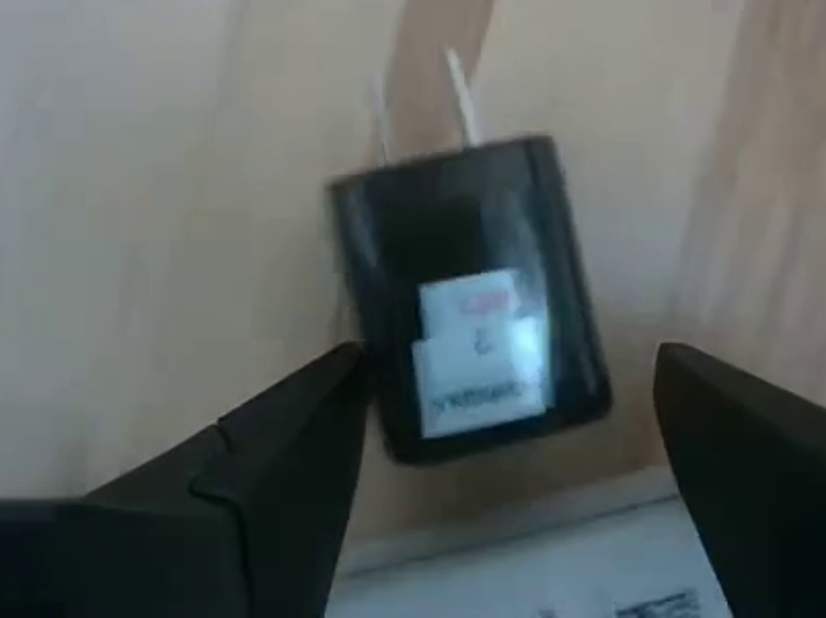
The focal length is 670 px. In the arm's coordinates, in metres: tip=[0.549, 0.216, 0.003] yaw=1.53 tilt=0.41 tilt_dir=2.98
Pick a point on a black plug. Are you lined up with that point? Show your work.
Black plug: at (469, 319)
Going straight down, the gripper lands at: (515, 365)
Error right in the image ≈ -0.010 m
Error up in the image ≈ 0.010 m
Image right, in the arm's axes = (cos(yaw), sin(yaw)) = (cos(1.53), sin(1.53)) = (0.041, 0.999)
Image up, in the arm's axes = (-sin(yaw), cos(yaw)) = (-0.999, 0.041)
Move = error right × image right + error up × image up = -0.010 × (0.041, 0.999) + 0.010 × (-0.999, 0.041) = (-0.010, -0.010) m
Target = tip + move = (0.549, 0.216) + (-0.010, -0.010) = (0.539, 0.206) m
Distance to move = √((-0.010)² + (-0.010)²) = 0.014 m
Lined up (within 0.02 m)? 0.014 < 0.02, so yes
